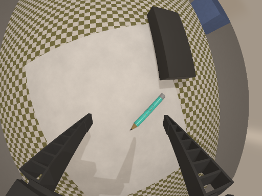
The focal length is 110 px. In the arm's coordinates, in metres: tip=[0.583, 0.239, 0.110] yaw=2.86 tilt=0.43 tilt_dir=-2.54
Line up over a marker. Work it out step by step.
Marker: pixel (148, 111)
Going straight down, the gripper lands at: (117, 110)
Offset right in the picture ≈ 0.073 m
Offset up in the picture ≈ -0.001 m
Picture right, in the arm's axes = (cos(yaw), sin(yaw)) = (cos(2.86), sin(2.86)) = (-0.961, 0.278)
Picture up, in the arm's axes = (-sin(yaw), cos(yaw)) = (-0.278, -0.961)
Move = offset right × picture right + offset up × picture up = 0.073 × (-0.961, 0.278) + (-0.001) × (-0.278, -0.961) = (-0.070, 0.021) m
Target = tip + move = (0.583, 0.239) + (-0.070, 0.021) = (0.513, 0.260) m
Distance to move = √((-0.070)² + 0.021²) = 0.073 m
Already lined up (within 0.02 m)? 0.073 ≥ 0.02, so no
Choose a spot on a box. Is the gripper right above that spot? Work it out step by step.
Box: pixel (170, 45)
Going straight down, the gripper lands at: (117, 110)
Offset right in the picture ≈ 0.122 m
Offset up in the picture ≈ 0.168 m
Picture right, in the arm's axes = (cos(yaw), sin(yaw)) = (cos(2.86), sin(2.86)) = (-0.961, 0.278)
Picture up, in the arm's axes = (-sin(yaw), cos(yaw)) = (-0.278, -0.961)
Move = offset right × picture right + offset up × picture up = 0.122 × (-0.961, 0.278) + 0.168 × (-0.278, -0.961) = (-0.164, -0.128) m
Target = tip + move = (0.583, 0.239) + (-0.164, -0.128) = (0.419, 0.111) m
Distance to move = √((-0.164)² + (-0.128)²) = 0.208 m
Lined up (within 0.02 m)? 0.208 ≥ 0.02, so no
